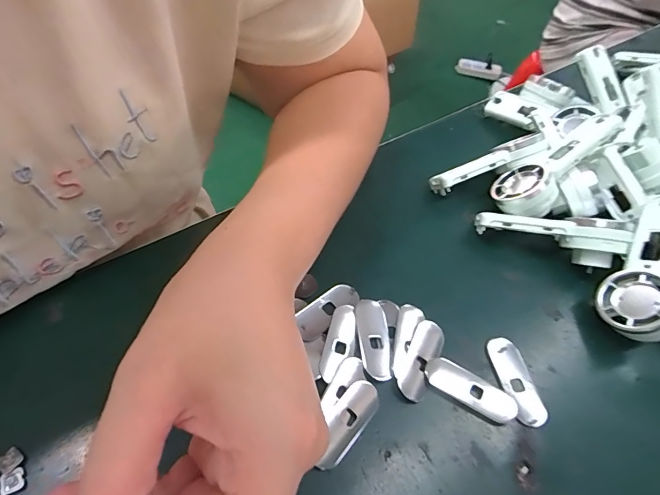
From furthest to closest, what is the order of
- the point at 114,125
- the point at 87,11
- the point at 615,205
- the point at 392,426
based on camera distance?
the point at 615,205 > the point at 392,426 > the point at 114,125 > the point at 87,11

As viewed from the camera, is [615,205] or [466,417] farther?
[615,205]

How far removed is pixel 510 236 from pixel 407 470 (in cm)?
18.3

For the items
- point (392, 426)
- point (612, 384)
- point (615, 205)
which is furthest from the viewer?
point (615, 205)

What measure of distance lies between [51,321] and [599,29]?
94.6 cm

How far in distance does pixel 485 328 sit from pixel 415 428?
81mm

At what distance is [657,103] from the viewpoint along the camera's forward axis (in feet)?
1.127

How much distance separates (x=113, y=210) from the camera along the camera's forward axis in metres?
0.224

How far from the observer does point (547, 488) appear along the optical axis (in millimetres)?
220

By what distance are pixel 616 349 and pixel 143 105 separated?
1.028 ft

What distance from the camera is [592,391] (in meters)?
0.253

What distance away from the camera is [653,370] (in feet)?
0.881

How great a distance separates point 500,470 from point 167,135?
9.82 inches

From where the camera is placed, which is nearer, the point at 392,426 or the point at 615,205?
the point at 392,426

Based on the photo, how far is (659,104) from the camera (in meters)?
0.346

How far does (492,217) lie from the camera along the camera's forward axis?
29.6cm

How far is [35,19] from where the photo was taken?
0.157 meters

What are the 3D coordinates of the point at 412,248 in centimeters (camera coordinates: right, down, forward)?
(6.0, 0.1, 31.5)

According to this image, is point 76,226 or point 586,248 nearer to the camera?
point 76,226

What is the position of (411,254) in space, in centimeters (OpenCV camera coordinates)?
(5.9, 0.5, 31.1)

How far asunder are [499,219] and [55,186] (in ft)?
0.883

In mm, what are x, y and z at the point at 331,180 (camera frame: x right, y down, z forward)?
(0, -37, 232)

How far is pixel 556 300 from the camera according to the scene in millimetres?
291
